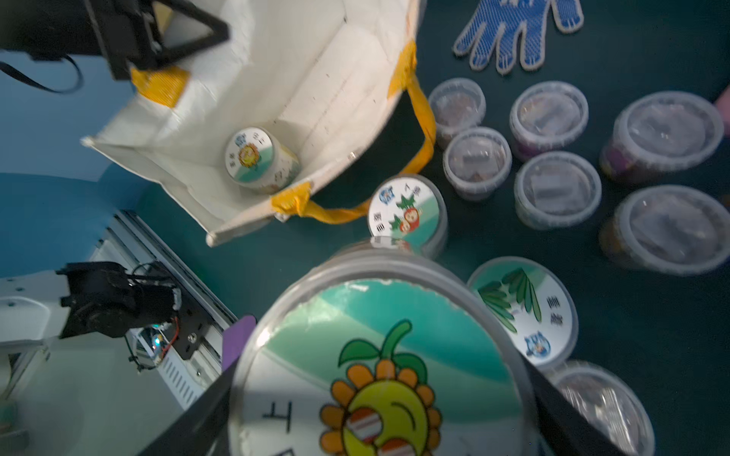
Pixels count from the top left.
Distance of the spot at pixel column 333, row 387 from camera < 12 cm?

yes

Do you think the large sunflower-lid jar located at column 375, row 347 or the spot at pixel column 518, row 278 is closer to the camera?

the large sunflower-lid jar located at column 375, row 347

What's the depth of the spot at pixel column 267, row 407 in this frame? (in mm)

approx. 66 mm

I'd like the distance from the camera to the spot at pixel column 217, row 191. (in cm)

approx. 33.6 cm

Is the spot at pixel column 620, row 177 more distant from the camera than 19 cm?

yes

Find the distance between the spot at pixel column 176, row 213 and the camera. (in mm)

approx. 524 mm

